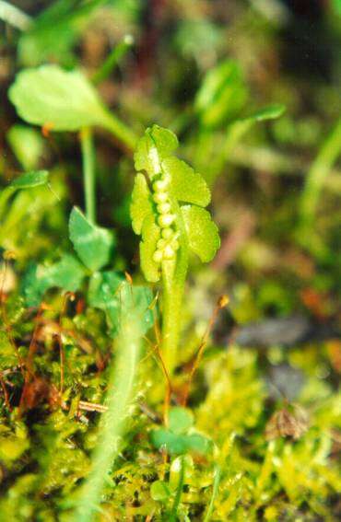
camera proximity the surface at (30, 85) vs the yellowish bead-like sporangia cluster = The yellowish bead-like sporangia cluster.
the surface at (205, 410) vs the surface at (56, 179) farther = The surface at (56, 179).
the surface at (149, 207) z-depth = 4 inches.
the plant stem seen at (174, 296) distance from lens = 4 inches.
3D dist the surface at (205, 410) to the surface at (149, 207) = 1 inch.
